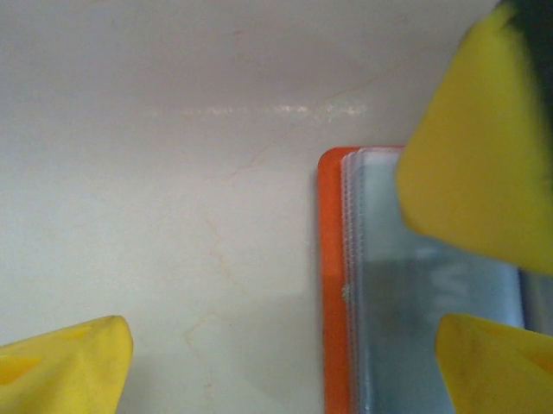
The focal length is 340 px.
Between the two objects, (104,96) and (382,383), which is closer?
(382,383)

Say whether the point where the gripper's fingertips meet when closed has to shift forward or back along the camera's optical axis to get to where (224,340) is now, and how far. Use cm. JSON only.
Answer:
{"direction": "forward", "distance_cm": 2.2}

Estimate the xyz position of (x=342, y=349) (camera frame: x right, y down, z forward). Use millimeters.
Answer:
(22, 48, 113)

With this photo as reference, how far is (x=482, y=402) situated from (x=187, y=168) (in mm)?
110

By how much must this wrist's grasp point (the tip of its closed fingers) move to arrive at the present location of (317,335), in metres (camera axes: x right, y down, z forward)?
(0.013, 0.010, 0.024)

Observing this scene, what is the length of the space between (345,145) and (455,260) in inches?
2.24

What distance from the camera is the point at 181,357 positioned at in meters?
0.11

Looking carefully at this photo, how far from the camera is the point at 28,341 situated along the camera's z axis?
77 mm

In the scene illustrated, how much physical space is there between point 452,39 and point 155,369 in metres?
0.17

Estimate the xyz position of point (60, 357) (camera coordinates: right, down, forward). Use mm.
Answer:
(-44, 31, 69)

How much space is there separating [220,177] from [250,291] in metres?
0.04

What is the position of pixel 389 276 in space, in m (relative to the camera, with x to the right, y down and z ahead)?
(0.037, 0.023, 0.111)

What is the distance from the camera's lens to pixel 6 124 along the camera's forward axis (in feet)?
0.41

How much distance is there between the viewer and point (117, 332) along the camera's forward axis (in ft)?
0.29

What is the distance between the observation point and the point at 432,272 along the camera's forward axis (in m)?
0.11

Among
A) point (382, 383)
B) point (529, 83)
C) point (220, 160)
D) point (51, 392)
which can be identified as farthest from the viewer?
point (220, 160)

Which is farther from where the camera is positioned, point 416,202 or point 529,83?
point 416,202

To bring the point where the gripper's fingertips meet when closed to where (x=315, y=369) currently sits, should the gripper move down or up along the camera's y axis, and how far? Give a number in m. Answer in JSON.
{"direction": "down", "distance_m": 0.021}

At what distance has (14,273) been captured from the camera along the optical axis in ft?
0.38

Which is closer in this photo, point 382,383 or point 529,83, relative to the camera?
point 529,83

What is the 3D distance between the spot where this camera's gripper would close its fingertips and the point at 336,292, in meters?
0.03

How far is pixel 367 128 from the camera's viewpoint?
13.4 centimetres

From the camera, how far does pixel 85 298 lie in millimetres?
115

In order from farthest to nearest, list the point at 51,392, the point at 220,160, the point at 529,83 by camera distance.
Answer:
the point at 220,160 → the point at 51,392 → the point at 529,83

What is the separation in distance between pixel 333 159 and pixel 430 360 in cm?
7.5

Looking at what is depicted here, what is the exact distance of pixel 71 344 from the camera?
0.242 ft

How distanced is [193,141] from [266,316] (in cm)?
7.0
